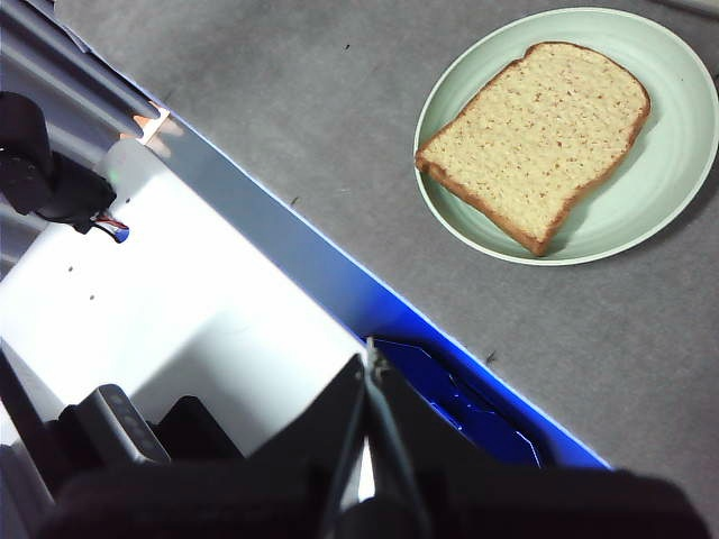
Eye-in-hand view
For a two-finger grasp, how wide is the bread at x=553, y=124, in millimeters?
140 mm.

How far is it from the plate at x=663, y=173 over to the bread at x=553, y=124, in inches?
3.1 in.

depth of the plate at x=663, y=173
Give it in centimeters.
33.7 cm.

